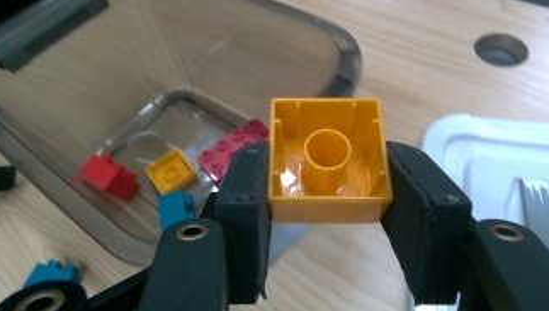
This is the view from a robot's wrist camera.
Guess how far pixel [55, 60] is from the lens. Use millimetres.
293 mm
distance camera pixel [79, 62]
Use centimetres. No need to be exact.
31 cm
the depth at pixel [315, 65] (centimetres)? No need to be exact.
23 cm
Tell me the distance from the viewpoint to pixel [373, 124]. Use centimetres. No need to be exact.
10 cm
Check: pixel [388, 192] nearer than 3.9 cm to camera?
no
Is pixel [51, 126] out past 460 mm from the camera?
no
